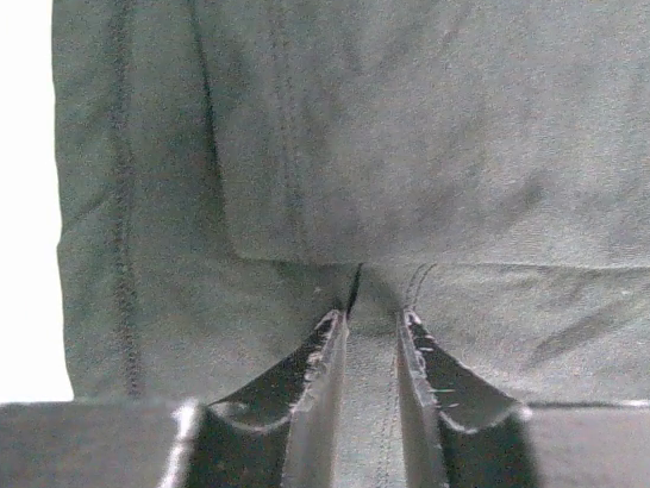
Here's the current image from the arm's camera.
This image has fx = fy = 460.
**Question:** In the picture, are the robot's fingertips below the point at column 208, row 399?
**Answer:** No.

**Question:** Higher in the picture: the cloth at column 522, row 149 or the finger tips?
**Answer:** In the picture, the cloth at column 522, row 149 appears higher than the finger tips.

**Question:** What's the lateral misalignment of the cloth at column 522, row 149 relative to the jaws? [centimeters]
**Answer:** Roughly 4.6 centimeters right.

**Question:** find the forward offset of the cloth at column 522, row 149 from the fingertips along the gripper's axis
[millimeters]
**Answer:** The cloth at column 522, row 149 is 29 millimeters ahead.

